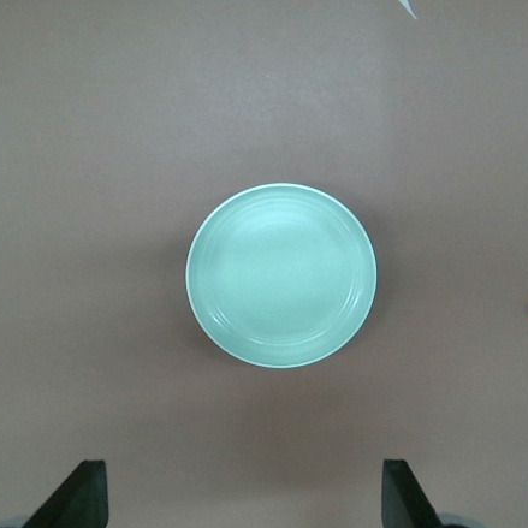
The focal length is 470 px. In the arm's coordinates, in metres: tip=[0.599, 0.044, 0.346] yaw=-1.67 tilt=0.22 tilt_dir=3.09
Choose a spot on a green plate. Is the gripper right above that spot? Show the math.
Green plate: at (280, 264)
Where the gripper would land: (261, 251)
Offset right in the image: about 0.020 m
Offset up in the image: about -0.014 m
Image right, in the arm's axes = (cos(yaw), sin(yaw)) = (cos(-1.67), sin(-1.67)) = (-0.099, -0.995)
Image up, in the arm's axes = (-sin(yaw), cos(yaw)) = (0.995, -0.099)
Move = offset right * image right + offset up * image up = 0.020 * (-0.099, -0.995) + (-0.014) * (0.995, -0.099) = (-0.016, -0.019) m
New position = tip + move = (0.599, 0.044) + (-0.016, -0.019) = (0.583, 0.025) m
Distance to move = sqrt((-0.016)^2 + (-0.019)^2) = 0.025 m
Lined up (within 0.02 m)? 0.025 >= 0.02, so no
